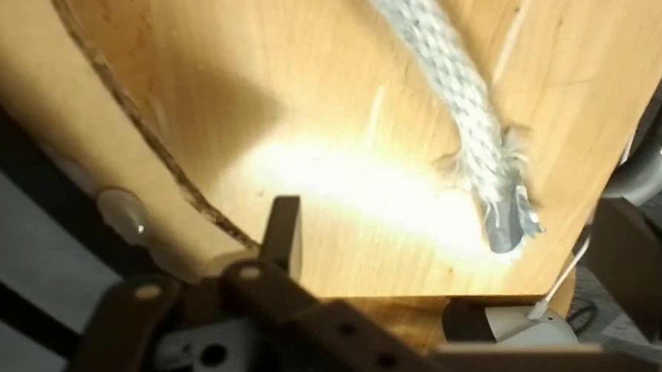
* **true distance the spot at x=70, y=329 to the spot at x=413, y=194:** 14.7cm.
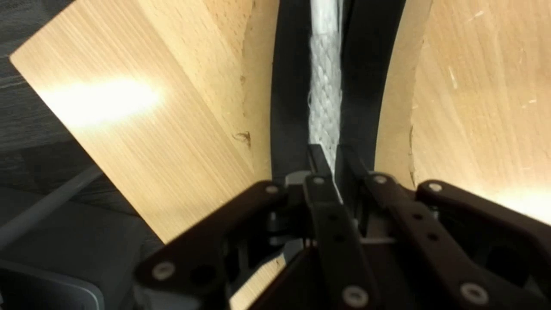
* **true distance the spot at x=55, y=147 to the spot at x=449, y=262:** 159.8cm.
